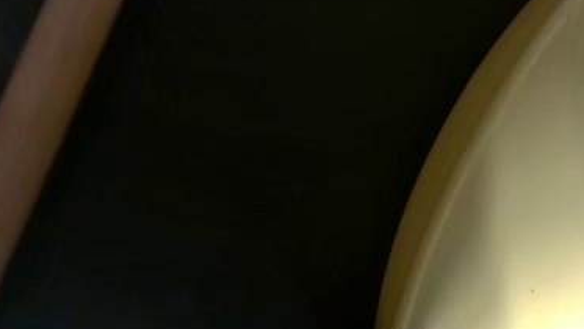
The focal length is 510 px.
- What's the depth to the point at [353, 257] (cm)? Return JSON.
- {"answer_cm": 8.5}
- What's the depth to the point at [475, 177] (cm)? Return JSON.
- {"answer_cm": 8.5}
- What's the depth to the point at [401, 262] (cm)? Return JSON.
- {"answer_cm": 8.4}
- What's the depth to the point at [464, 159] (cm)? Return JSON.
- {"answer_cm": 8.1}
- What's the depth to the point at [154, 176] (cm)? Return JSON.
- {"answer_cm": 7.1}
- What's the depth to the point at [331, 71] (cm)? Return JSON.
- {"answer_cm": 7.2}
